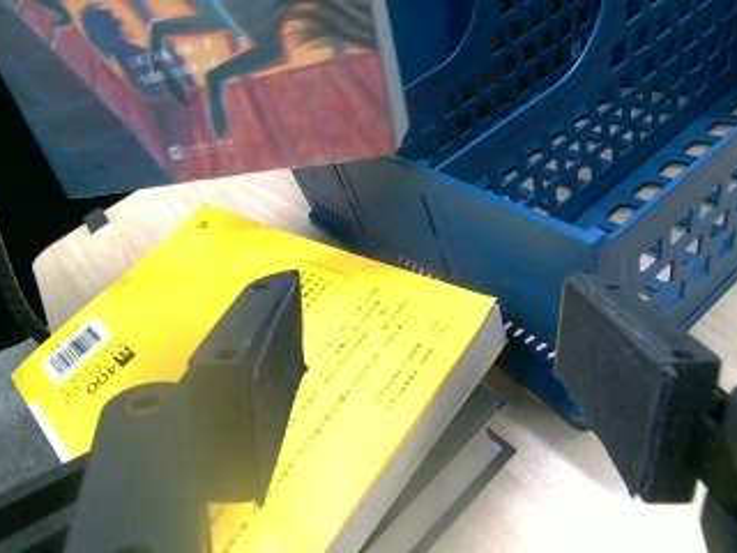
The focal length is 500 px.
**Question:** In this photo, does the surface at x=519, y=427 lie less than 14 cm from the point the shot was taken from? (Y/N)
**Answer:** N

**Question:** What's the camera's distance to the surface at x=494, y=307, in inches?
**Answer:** 7.3 in

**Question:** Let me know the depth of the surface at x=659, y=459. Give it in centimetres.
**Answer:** 7.1 cm

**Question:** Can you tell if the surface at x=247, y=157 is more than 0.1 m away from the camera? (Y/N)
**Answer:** Y

